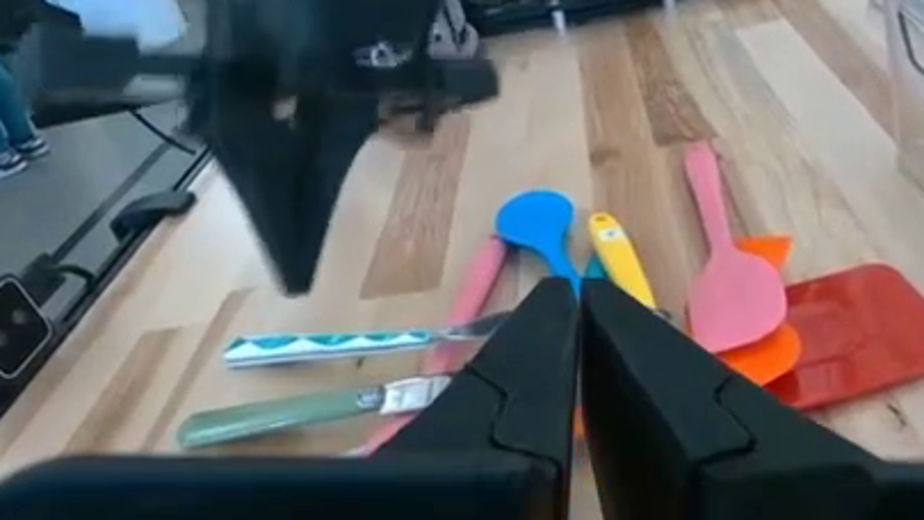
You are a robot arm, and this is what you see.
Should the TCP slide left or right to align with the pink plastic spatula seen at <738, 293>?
right
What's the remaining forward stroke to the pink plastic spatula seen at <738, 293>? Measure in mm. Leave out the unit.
173
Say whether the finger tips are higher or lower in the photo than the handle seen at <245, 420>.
higher
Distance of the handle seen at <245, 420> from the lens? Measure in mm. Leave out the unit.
329
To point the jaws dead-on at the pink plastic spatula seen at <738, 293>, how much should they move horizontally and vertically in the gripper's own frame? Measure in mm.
right 82; down 92
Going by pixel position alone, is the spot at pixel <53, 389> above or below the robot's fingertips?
below
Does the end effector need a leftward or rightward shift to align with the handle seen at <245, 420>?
left
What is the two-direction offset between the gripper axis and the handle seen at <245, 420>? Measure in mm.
left 129; down 158
